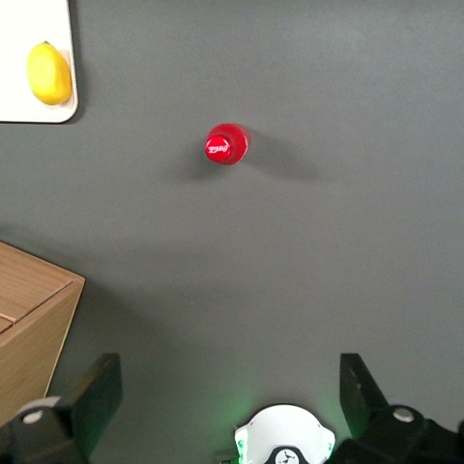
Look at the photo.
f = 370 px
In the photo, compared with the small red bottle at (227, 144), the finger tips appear lower.
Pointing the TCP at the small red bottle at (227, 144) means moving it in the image up.
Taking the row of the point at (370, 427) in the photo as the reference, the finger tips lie above it.
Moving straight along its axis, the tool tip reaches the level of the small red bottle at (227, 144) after 0.253 m.
